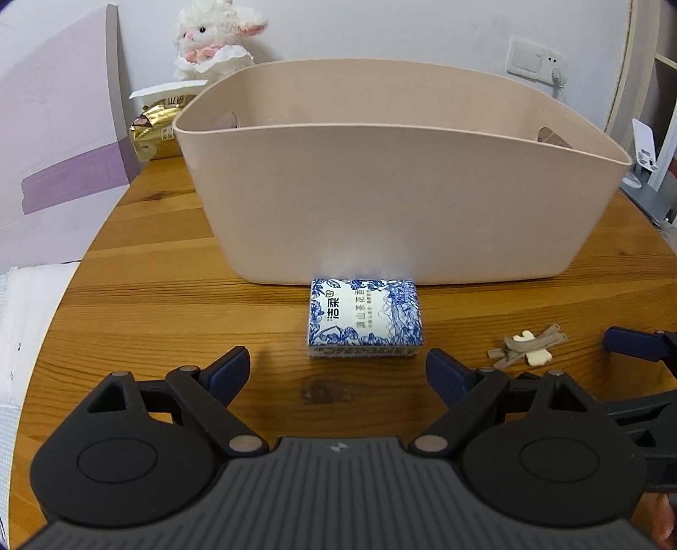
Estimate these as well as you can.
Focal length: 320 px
For a two-finger grasp, how wide is the blue-and-white patterned tissue pack seen at x=358, y=317? In centimetres, please.
6.2 centimetres
Length of the straight line joining the beige bin seen at x=351, y=169 and the blue-and-white patterned tissue pack seen at x=358, y=317? In centimetres, please.
8.0 centimetres
For this image, determine the depth of the beige bin seen at x=351, y=169. In centimetres, please.
13.5 centimetres
